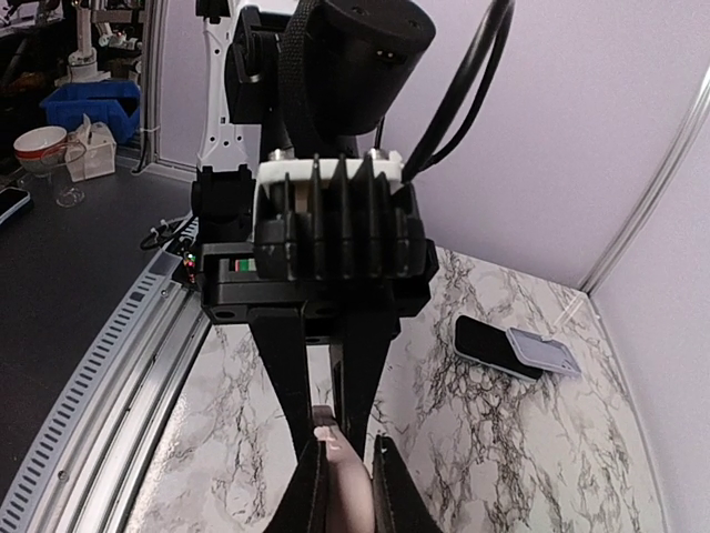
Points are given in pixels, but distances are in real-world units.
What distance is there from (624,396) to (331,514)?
70.0cm

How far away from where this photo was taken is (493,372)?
1.696ft

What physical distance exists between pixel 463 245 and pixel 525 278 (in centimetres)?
14.8

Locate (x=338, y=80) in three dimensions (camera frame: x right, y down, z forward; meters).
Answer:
(-0.003, -0.074, 0.144)

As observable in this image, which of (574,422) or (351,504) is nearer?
(351,504)

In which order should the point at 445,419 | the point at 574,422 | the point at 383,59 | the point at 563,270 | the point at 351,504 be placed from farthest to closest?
the point at 563,270 → the point at 574,422 → the point at 445,419 → the point at 383,59 → the point at 351,504

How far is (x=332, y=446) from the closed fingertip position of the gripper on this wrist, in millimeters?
6

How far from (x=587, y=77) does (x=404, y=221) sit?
0.698 metres

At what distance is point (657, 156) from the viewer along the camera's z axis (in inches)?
23.11

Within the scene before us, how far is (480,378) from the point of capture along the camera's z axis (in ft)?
1.657

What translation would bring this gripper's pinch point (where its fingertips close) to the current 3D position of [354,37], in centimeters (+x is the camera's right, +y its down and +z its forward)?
(0.2, -13.7, 3.3)

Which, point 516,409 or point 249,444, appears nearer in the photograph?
point 249,444

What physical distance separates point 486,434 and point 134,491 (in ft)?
1.353

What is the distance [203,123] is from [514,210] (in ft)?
2.089

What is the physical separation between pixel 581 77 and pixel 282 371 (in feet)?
2.288

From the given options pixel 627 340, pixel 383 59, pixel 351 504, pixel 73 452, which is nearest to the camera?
pixel 351 504

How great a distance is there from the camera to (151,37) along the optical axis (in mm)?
558

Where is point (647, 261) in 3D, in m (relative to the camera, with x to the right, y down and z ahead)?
(0.616, -0.005, 0.615)

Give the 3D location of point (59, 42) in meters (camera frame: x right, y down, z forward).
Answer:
(-2.323, -1.790, 2.129)

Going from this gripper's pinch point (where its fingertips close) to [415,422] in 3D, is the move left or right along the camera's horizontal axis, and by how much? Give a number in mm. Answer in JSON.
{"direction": "right", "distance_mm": 83}

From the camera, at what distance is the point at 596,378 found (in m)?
0.553

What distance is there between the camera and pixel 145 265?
508 millimetres

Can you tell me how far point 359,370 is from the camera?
142 millimetres

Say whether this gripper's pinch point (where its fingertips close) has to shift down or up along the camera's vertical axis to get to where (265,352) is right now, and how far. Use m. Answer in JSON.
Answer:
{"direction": "up", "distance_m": 0.020}

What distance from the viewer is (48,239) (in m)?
0.487

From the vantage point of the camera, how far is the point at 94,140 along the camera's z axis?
0.610 m

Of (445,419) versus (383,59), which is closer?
(383,59)
